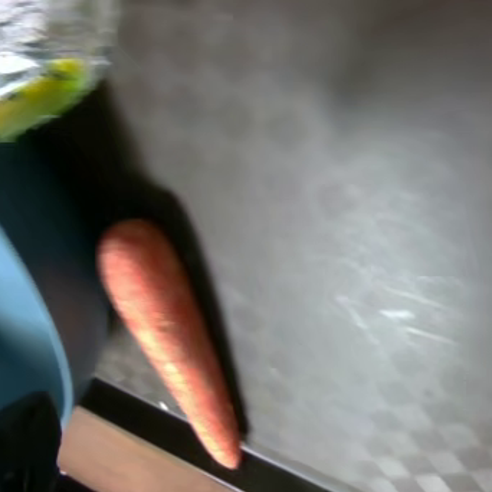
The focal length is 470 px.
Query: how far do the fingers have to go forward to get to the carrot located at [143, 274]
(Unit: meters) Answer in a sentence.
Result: The along-axis distance from the fingertips to the carrot works out to 0.076 m.
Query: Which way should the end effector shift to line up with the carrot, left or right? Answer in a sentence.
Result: From the hand's current position, the carrot is to the left.
